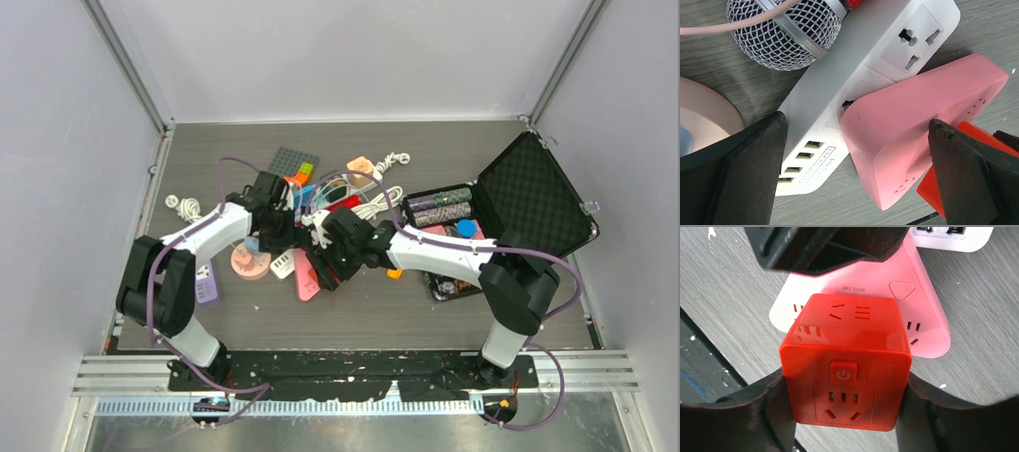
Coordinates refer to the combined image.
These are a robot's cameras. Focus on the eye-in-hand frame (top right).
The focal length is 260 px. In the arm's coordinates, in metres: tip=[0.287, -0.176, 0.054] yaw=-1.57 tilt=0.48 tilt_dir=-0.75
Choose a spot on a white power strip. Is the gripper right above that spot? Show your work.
White power strip: pixel (874, 60)
Going straight down, the gripper lands at: (859, 122)
Error right in the picture ≈ 0.010 m
Error up in the picture ≈ 0.036 m
Picture right, in the arm's axes = (cos(yaw), sin(yaw)) = (cos(-1.57), sin(-1.57)) = (0.001, -1.000)
Picture up, in the arm's axes = (-sin(yaw), cos(yaw)) = (1.000, 0.001)
Move = error right · picture right + error up · picture up = 0.010 · (0.001, -1.000) + 0.036 · (1.000, 0.001) = (0.036, -0.010) m
New position = tip + move = (0.287, -0.176) + (0.036, -0.010) = (0.323, -0.186) m
Distance to move = √(0.036² + (-0.010)²) = 0.037 m
Lined up (within 0.02 m)? 0.037 ≥ 0.02, so no
